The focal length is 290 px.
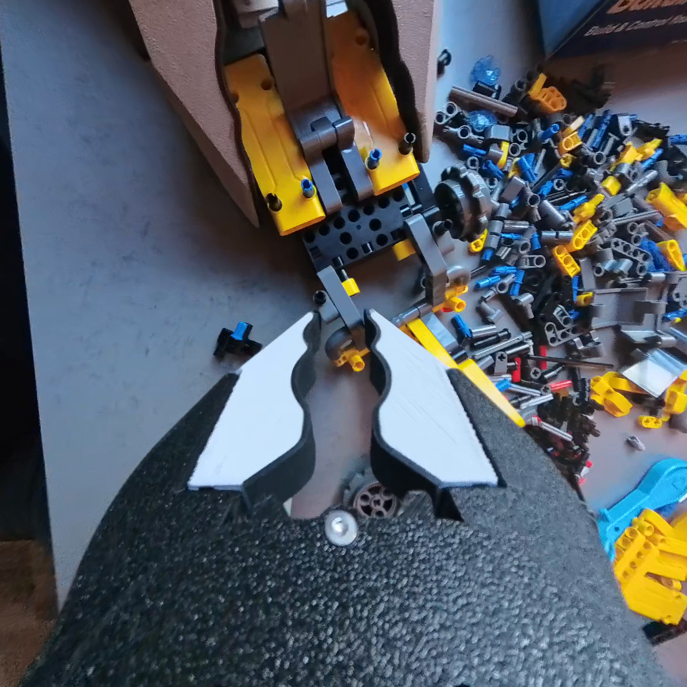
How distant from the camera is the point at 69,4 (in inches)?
5.60

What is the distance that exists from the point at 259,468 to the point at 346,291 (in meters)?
0.099

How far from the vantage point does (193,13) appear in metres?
0.090

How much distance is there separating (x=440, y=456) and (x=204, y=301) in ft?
0.480

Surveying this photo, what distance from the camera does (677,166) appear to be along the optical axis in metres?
0.184

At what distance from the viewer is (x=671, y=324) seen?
19.5cm

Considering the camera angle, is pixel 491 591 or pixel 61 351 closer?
pixel 491 591

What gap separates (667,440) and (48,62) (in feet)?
1.440

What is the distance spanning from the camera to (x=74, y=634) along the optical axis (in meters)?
0.043

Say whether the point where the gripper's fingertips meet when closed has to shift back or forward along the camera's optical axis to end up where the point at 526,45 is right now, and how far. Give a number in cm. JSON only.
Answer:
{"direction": "forward", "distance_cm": 2.0}

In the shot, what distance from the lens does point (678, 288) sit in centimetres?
18.9

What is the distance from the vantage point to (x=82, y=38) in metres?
0.144

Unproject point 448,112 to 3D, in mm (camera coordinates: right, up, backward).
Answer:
(61, 135, -168)

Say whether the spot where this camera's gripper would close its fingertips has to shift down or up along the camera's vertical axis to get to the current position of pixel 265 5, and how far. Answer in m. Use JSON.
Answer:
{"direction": "up", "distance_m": 0.160}

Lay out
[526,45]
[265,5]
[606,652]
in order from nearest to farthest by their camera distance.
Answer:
[606,652] < [265,5] < [526,45]

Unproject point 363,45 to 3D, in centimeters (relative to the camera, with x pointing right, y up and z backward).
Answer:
(0.9, 13.1, -12.7)

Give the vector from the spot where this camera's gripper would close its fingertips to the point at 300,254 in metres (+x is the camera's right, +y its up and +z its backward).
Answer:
(-0.025, 0.037, -0.014)

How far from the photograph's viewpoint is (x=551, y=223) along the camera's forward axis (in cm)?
17.4

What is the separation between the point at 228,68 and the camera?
125mm

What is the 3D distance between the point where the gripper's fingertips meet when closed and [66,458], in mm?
170

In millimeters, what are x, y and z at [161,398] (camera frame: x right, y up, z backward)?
(-103, -31, -162)

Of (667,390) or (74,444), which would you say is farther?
(667,390)

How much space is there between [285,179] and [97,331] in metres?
0.128

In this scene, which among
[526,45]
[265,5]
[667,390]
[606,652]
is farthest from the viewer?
[667,390]

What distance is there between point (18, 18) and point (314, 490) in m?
0.288

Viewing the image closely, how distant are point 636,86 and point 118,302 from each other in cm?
34.1

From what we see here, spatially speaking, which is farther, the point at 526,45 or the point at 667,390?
the point at 667,390
